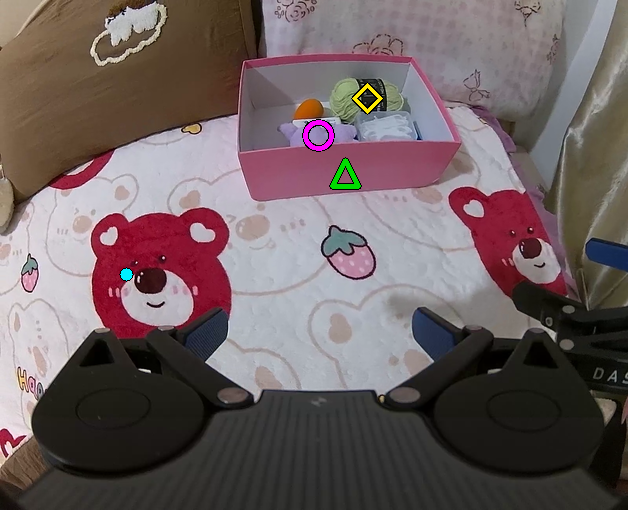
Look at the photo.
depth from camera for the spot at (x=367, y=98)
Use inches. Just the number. 16.4
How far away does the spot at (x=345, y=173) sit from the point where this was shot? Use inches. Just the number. 15.2
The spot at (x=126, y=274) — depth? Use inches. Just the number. 14.2
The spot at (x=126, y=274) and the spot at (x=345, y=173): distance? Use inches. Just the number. 13.5
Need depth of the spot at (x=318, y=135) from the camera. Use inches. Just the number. 15.8
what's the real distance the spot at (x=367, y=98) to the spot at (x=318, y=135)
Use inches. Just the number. 4.3
